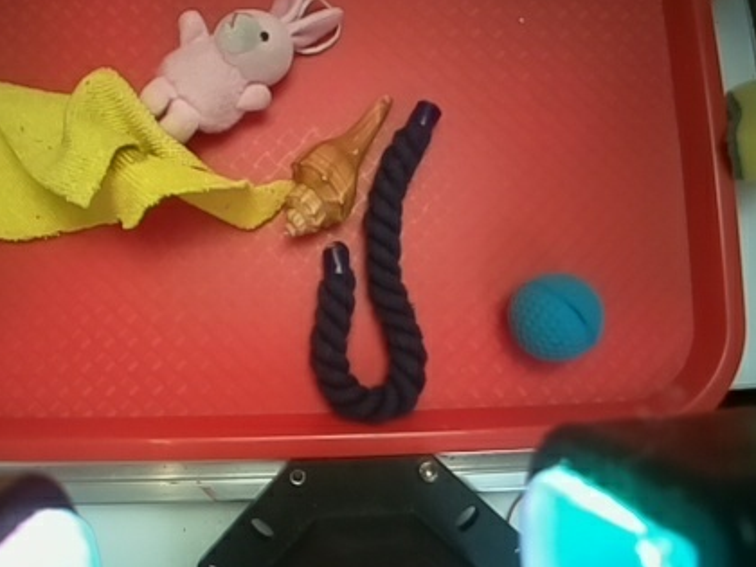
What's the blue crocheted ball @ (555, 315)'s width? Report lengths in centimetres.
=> That'd be about 4.2cm.
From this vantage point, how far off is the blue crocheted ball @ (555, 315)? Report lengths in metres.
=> About 0.268m.
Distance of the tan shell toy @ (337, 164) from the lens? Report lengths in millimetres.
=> It's roughly 281mm from the lens.
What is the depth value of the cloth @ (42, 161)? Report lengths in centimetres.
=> Approximately 28.0cm.
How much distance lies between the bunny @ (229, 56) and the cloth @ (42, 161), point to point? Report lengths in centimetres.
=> Best guess: 10.2cm.
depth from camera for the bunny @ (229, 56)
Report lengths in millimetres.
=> That's 276mm.
